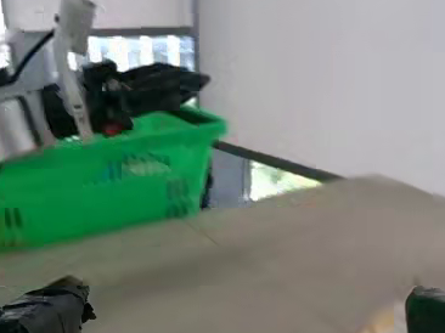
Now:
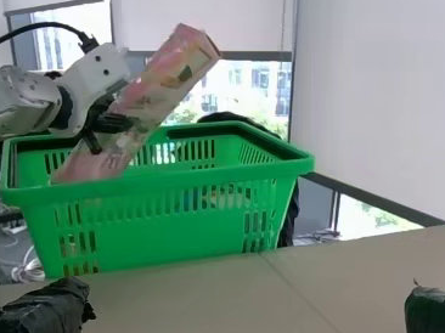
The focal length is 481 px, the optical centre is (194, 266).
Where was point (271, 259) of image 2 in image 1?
[197, 223]
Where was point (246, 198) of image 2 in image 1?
[165, 166]
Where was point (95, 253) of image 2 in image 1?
[21, 228]
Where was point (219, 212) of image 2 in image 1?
[141, 180]
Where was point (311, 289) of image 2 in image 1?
[234, 244]
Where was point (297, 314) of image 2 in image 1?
[224, 265]
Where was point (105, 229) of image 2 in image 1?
[28, 204]
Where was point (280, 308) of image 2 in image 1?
[208, 262]
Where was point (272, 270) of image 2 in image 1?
[197, 230]
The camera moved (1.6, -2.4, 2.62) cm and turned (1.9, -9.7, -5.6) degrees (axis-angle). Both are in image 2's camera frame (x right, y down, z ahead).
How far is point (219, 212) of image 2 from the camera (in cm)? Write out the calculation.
In image 1: (141, 180)
Lens distortion: small
Corrected for the turn = (141, 180) rotated by (-1.9, 9.7, 5.6) degrees = (230, 196)
Shift in y = 196 - 212 = -16 px
Pixels from centre = 196 - 266 = -70 px
Depth = (focal length * move down - pixels from centre * move ahead) / shift = (481 * (-2.4) - (-70) * 2.62) / (-16) = (-1154.4 - (-183.4)) / (-16) = -971 / (-16) = 60.7 cm
